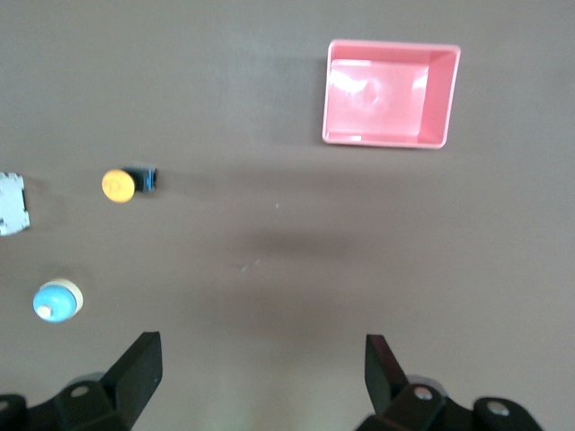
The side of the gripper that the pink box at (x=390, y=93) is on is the right.
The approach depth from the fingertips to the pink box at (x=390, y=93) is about 31.3 cm.
